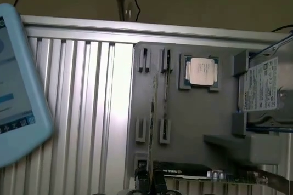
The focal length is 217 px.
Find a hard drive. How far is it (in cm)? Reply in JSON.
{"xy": [266, 85], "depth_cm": 26.4}
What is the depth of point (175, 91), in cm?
34.0
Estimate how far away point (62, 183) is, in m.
0.339
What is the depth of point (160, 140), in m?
0.318
